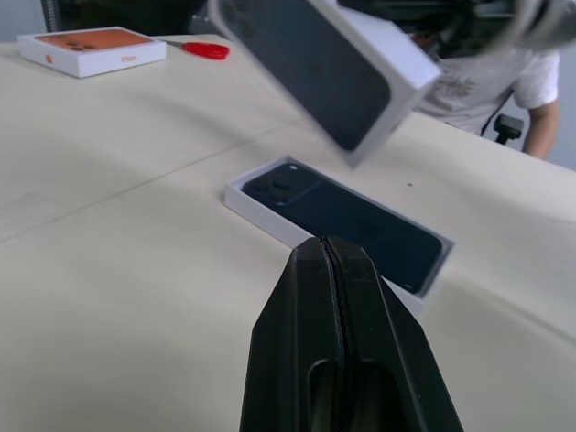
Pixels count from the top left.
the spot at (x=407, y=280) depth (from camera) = 24 centimeters.
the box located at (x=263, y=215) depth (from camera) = 28 centimeters.
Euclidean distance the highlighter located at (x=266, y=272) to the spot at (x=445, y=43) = Not in frame.
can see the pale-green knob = No.
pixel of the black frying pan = No black frying pan in view.
